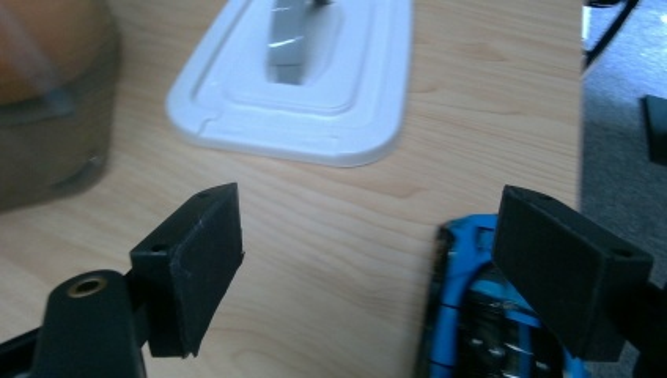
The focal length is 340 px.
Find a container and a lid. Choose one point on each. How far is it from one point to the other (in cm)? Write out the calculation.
Container: pixel (49, 133), depth ≈ 23.6 cm
Lid: pixel (354, 118), depth ≈ 23.7 cm
Offset in the image plane ≈ 21.2 cm
Depth offset = 23.7 − 23.6 = 0.1 cm
Total distance = √(offset in the image plane² + depth offset²) = √(21.2² + 0.1²) = 21.2 cm
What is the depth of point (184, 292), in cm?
6.7
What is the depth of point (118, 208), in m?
0.20
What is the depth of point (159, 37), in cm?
30.3
